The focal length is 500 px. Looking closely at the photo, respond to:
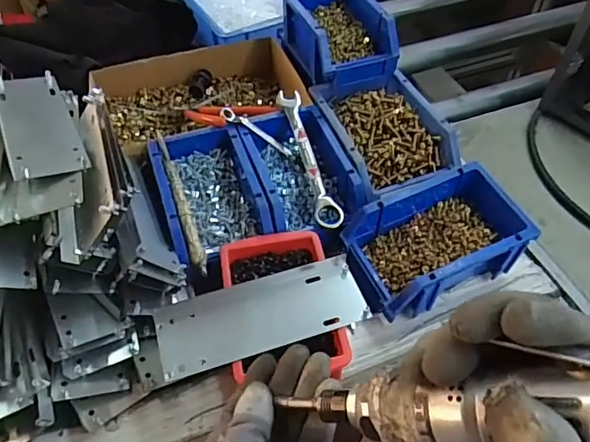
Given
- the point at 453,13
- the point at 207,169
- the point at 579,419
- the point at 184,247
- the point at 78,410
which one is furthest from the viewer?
the point at 453,13

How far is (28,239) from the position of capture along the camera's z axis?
44.6 centimetres

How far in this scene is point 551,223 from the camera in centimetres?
61.2

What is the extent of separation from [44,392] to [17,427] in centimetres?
3.9

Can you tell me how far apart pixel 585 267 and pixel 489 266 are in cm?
14.0

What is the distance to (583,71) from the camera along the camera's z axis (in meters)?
0.672

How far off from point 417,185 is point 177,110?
0.345m

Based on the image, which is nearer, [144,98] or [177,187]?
[177,187]

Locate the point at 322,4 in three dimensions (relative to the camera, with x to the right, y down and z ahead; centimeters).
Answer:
(3.7, -29.7, 69.2)

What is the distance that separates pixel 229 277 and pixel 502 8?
1909mm

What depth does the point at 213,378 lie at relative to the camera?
18.20 inches

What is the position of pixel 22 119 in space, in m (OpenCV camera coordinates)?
(-0.261, -0.097, 0.479)

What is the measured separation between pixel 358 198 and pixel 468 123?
309mm

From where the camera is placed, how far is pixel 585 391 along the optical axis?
0.194m

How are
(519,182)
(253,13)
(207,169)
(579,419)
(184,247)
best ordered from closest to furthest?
1. (579,419)
2. (184,247)
3. (207,169)
4. (519,182)
5. (253,13)

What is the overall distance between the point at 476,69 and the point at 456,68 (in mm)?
82

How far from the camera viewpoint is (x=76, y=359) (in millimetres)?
447

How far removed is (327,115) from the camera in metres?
0.589

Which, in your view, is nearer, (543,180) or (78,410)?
(78,410)

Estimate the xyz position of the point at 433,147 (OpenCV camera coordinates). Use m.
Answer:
(0.159, -0.085, 0.579)

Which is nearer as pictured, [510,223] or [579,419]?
[579,419]

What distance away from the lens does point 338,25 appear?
0.670m

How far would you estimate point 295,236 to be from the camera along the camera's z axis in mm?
506
